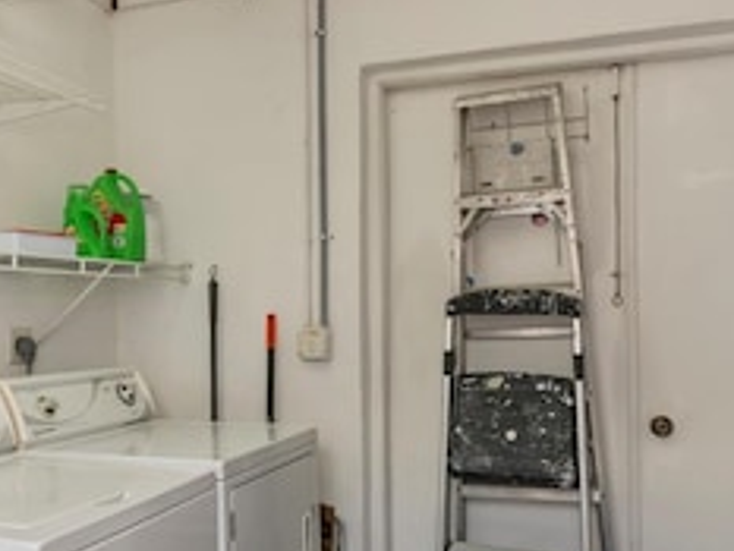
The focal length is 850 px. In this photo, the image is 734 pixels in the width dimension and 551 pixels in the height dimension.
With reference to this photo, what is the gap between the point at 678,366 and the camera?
2.91 metres

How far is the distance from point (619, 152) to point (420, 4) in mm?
805

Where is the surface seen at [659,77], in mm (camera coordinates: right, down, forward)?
(894, -626, 2955)

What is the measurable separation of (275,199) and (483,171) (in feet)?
2.34

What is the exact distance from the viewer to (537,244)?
300 cm

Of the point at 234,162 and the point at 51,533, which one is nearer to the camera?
the point at 51,533

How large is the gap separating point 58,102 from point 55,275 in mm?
663

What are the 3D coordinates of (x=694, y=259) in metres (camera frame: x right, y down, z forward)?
(0.99, -0.04, 2.91)

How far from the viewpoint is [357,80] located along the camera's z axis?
2.96 m

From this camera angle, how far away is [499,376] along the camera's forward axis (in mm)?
2843

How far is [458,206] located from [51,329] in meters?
1.42

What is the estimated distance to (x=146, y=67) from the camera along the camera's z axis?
3142 mm

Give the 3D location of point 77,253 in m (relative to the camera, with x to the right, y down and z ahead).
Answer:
(-0.90, -0.07, 2.50)

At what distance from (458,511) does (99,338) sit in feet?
4.60

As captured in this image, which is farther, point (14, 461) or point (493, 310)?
point (493, 310)

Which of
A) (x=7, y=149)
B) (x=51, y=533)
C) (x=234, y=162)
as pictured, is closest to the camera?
(x=51, y=533)

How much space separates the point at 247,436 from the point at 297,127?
1.14 metres

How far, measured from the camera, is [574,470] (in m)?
2.72

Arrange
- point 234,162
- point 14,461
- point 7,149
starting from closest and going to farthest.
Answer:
1. point 14,461
2. point 7,149
3. point 234,162

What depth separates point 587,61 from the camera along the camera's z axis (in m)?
2.95

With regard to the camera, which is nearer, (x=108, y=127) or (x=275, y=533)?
(x=275, y=533)

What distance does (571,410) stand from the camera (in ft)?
9.07

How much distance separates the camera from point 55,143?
2.80 metres
